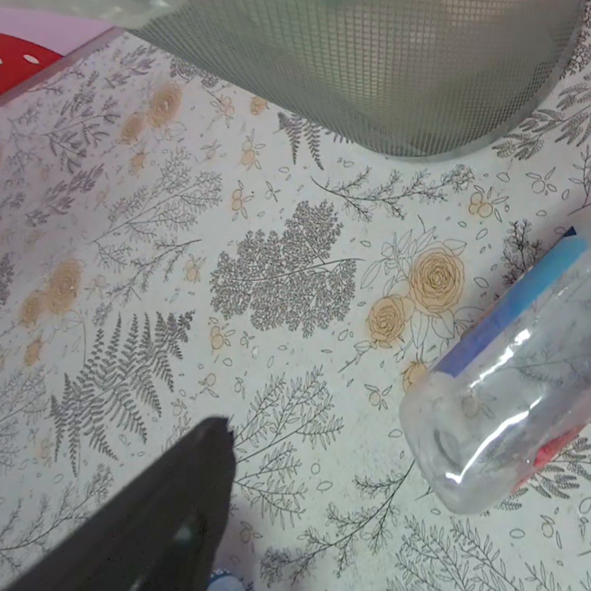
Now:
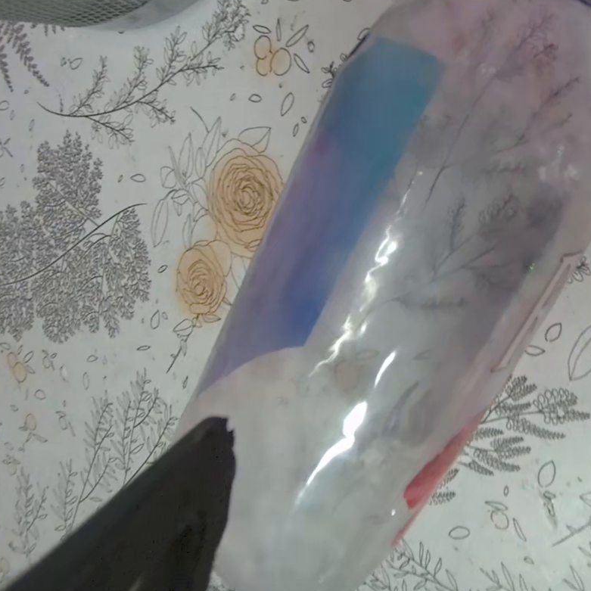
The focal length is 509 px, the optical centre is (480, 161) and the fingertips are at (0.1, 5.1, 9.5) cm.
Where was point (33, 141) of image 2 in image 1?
[297, 197]
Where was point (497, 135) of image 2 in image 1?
out of view
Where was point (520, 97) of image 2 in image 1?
out of view
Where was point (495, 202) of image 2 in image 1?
out of view
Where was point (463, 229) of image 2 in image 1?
[570, 338]
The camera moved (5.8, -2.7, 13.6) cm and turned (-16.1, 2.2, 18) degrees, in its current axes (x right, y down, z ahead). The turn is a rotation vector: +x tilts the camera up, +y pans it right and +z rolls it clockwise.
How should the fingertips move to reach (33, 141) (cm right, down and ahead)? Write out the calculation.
Same point in image 1: (297, 197)
Lens distortion: small
Without the rotation = (297, 197) rotated by (16.1, -2.2, -18) degrees = (272, 114)
Disparity in x = 272 − 33 = 239 px
Pixels from centre = 272 − 480 = -208 px
Depth = (focal length × move right − pixels from centre × move ahead) / disparity = (509 × 5.8 − (-208) × 13.6) / 239 = (2952.2 − (-2828.8)) / 239 = 5781 / 239 = 24.2 cm
Right of the camera = (x − centre x) × depth / focal length = (33 − 480) × 24.2 / 509 = -21.3 cm
Down from the camera = (y − centre y) × depth / focal length = (141 − 161) × 24.2 / 509 = -1.0 cm
From the fingertips = (right, down, depth) − fingertips = (-21.3, -1.0, 24.2) − (0.1, 5.1, 9.5) = (-21.4, -6.1, 14.7) cm
Between the fingers? no
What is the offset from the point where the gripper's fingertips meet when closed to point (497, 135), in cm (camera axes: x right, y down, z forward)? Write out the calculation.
Same point in image 1: out of view, so can't triangulate
Depth ≈ 9.9 cm
Right of the camera = (x − centre x) × depth / focal length = (497 − 480) × 9.9 / 509 = 0.3 cm
Down from the camera = (y − centre y) × depth / focal length = (135 − 161) × 9.9 / 509 = -0.5 cm
From the fingertips = (right, down, depth) − fingertips = (0.3, -0.5, 9.9) − (0.1, 5.1, 9.5) = (0.2, -5.6, 0.4) cm
Between the fingers? no
